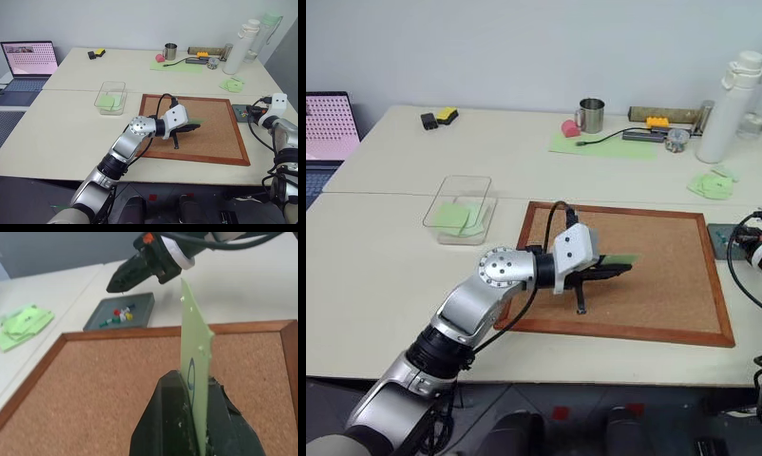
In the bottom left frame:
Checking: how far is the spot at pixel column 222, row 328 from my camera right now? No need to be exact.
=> I'd say 11 in.
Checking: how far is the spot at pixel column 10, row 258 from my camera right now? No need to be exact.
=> I'd say 35 in.
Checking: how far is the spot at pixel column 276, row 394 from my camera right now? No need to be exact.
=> I'd say 8 in.
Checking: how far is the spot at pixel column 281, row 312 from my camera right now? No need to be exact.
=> I'd say 12 in.
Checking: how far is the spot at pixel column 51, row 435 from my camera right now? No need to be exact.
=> I'd say 9 in.
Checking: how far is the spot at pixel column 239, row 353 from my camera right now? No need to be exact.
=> I'd say 10 in.
